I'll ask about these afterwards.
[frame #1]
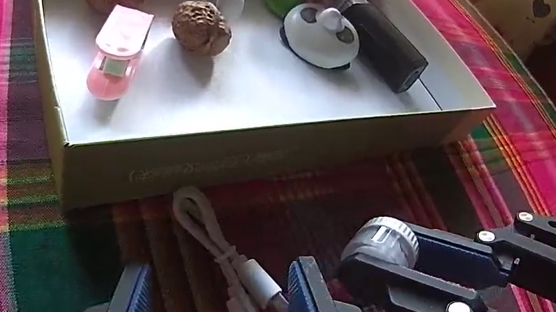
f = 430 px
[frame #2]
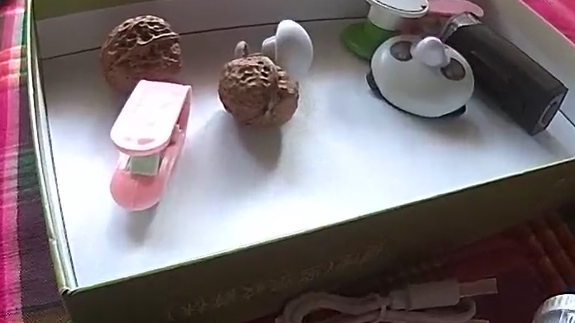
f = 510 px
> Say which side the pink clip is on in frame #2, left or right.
Left
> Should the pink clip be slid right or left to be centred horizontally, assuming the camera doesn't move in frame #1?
Right
